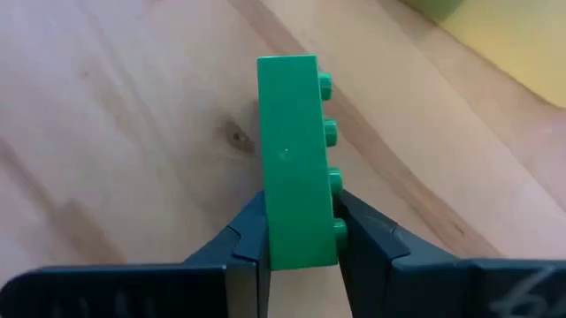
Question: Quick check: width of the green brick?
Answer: About 1.9 cm

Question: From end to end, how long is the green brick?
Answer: About 6.3 cm

